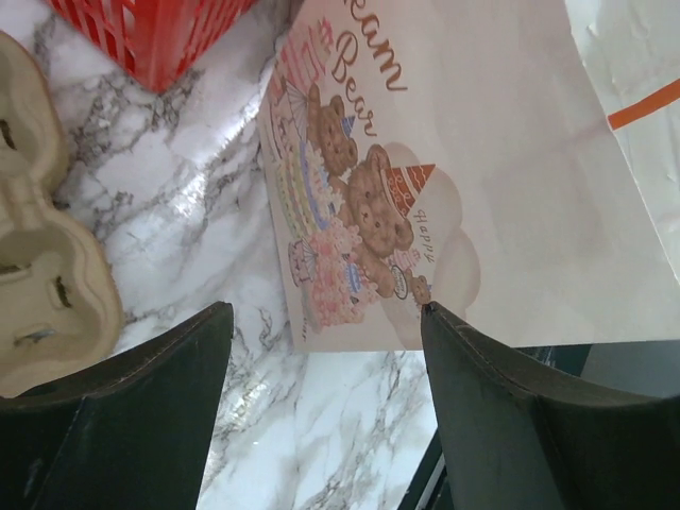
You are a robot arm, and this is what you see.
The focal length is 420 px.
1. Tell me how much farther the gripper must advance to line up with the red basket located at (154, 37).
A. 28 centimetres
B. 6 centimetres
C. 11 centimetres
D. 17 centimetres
D
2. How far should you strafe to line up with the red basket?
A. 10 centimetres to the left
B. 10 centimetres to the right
A
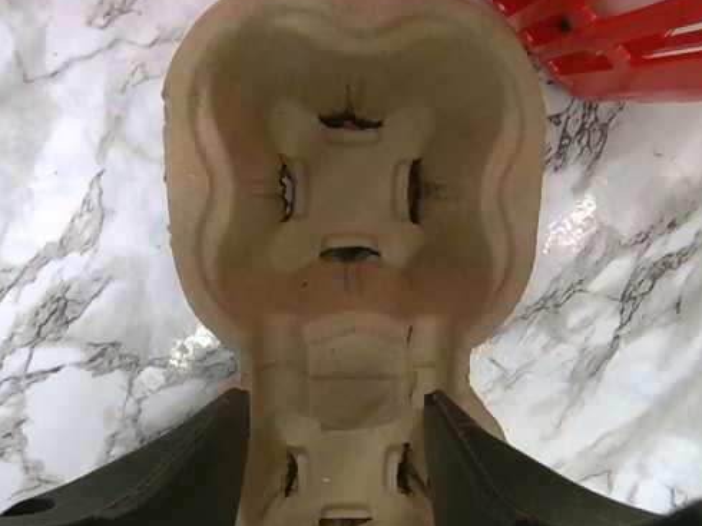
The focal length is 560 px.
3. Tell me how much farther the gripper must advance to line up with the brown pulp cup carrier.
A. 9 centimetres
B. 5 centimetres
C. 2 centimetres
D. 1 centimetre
A
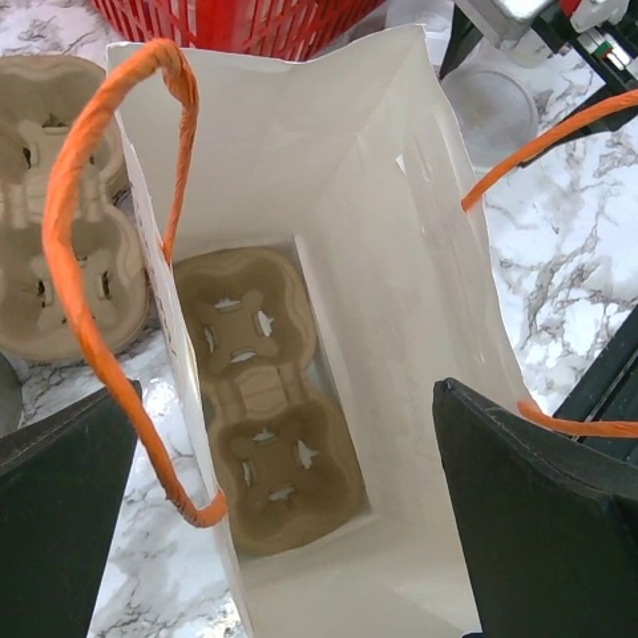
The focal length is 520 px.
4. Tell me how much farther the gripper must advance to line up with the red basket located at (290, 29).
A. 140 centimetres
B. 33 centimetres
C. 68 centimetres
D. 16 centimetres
B
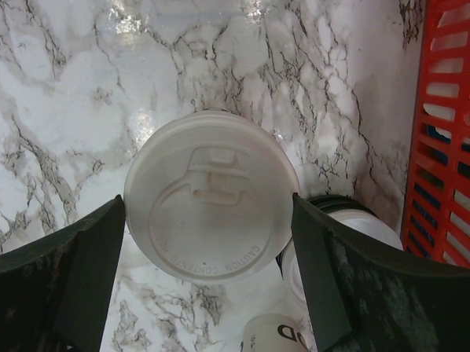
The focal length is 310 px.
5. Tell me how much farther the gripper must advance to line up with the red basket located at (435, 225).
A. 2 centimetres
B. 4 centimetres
A
